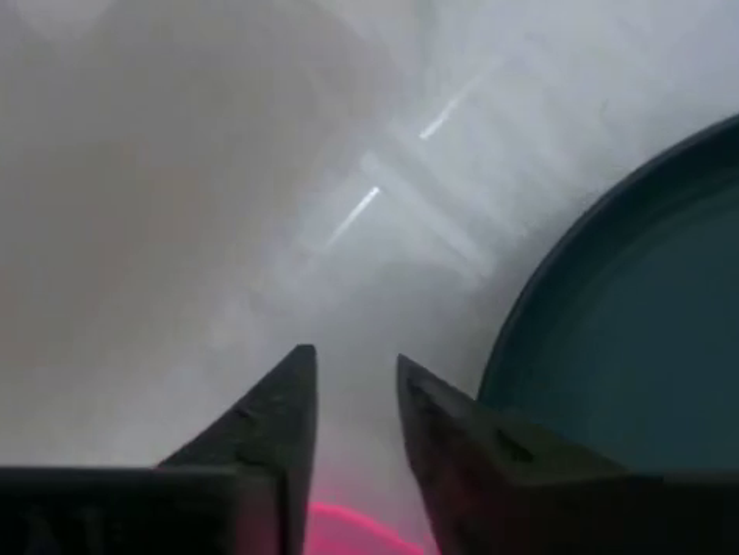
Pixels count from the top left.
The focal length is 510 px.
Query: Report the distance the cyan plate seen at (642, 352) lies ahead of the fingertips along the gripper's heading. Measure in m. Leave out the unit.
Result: 0.032
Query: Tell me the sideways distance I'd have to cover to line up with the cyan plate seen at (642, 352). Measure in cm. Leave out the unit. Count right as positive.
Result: 8.8
